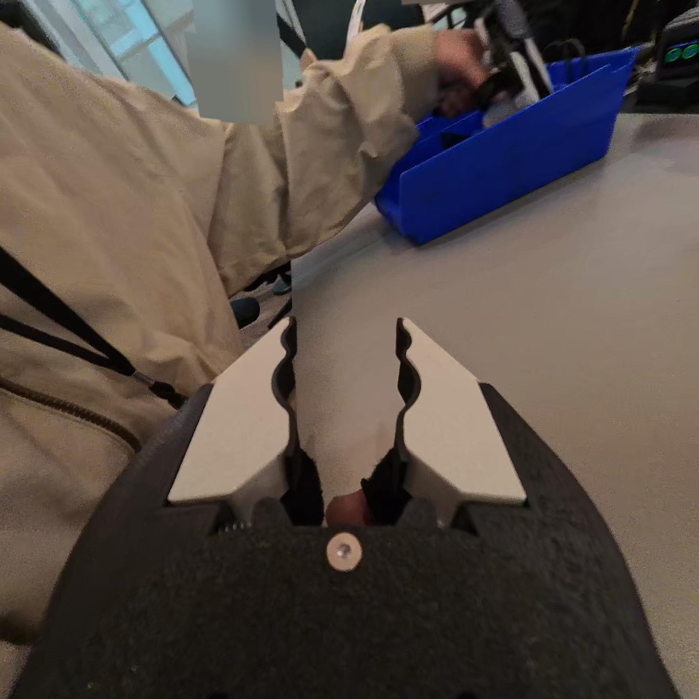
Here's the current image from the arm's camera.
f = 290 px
The vector from the bare grey table located at x=529, y=340 to the point at x=31, y=436 has a length of thirty-seven centimetres.
distance from the point at x=104, y=17 to the point at x=542, y=257 is roughly five hundred eighty-seven centimetres
The extra depth of the point at x=507, y=86 over the point at x=31, y=436 is sixteen centimetres.
The point at x=542, y=257 and the bare grey table located at x=529, y=340 differ in depth, and the closer of them is the bare grey table located at x=529, y=340.
The distance from the camera to the point at x=104, y=17 comes out to three hundred forty-eight centimetres.
